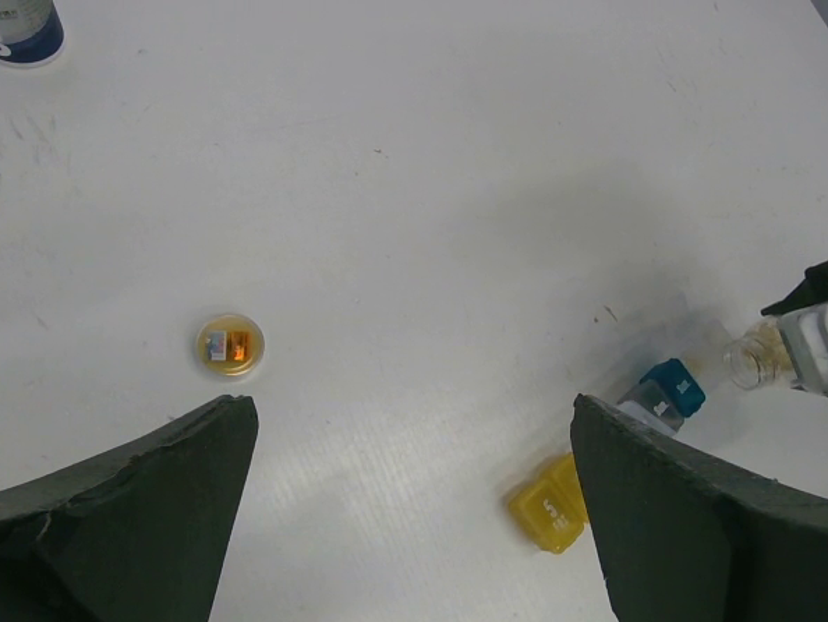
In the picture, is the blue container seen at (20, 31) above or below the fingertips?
above
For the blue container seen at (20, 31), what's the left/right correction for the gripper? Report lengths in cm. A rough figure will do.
left 24 cm
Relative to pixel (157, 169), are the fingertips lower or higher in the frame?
lower
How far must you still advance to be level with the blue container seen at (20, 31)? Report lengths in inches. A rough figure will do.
10 in
